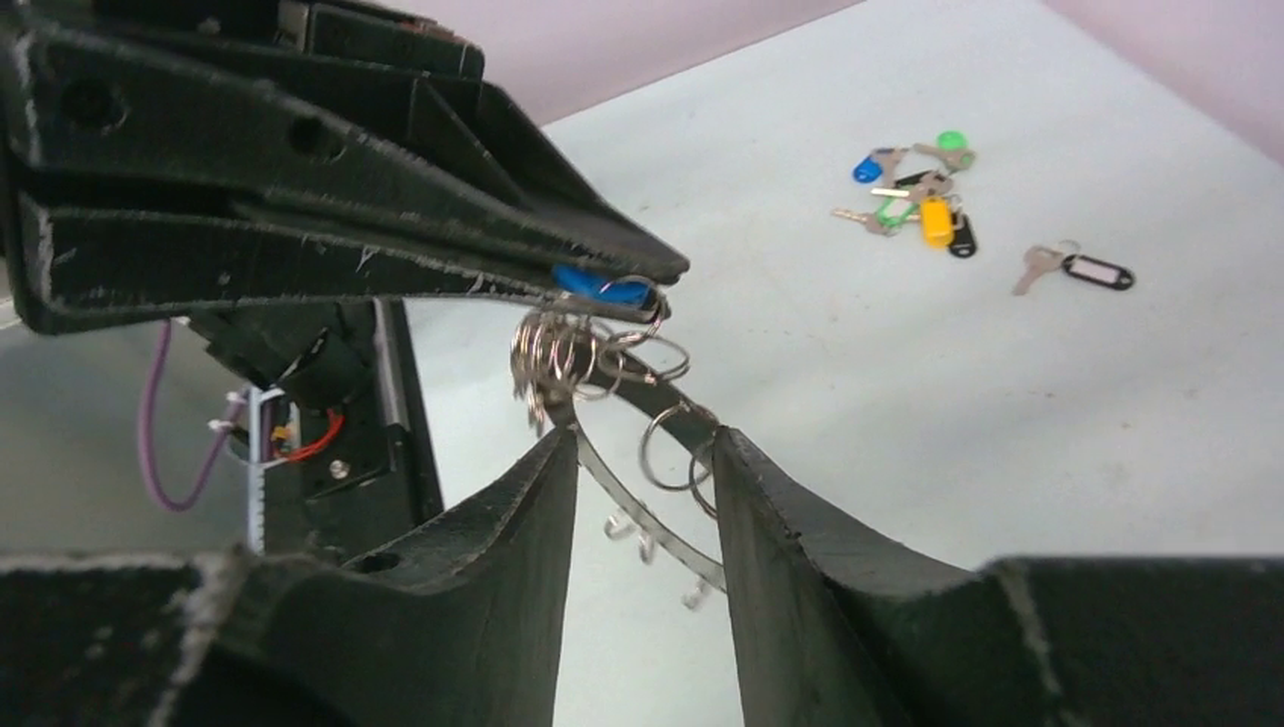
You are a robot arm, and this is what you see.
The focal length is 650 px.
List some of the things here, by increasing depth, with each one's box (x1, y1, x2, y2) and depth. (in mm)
- black key tag: [1061, 254, 1136, 291]; 489 mm
- silver key: [1013, 245, 1066, 295]; 502 mm
- black key tag: [948, 211, 978, 259]; 520 mm
- yellow key tag: [919, 197, 955, 248]; 531 mm
- green key tag: [875, 197, 918, 229]; 547 mm
- silver key: [912, 144, 975, 171]; 566 mm
- green key tag: [936, 130, 968, 151]; 579 mm

